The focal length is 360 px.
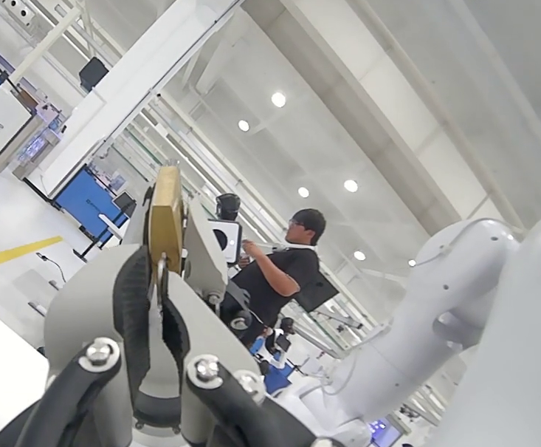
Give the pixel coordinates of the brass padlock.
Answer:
(167, 219)

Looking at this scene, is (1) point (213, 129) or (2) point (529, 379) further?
(1) point (213, 129)

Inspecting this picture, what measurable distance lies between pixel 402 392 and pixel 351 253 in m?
6.22

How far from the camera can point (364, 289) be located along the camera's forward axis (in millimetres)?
6613

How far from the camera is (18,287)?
2194 millimetres

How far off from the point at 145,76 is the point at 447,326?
4.39 m

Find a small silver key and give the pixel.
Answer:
(162, 268)

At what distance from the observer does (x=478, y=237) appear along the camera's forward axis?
1.560 feet

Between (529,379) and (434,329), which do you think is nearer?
(529,379)

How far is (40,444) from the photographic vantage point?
0.06 m

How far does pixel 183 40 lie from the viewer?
13.592 ft

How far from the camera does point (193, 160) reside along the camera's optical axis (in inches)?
246.81

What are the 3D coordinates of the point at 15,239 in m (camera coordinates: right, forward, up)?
(-2.382, 2.898, -0.094)

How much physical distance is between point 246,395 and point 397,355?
44.9cm

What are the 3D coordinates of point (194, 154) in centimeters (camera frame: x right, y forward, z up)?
(-129.6, 625.1, 120.4)

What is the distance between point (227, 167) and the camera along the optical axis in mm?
6385

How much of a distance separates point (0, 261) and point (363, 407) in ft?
9.13

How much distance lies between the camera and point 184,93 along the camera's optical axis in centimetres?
616.0
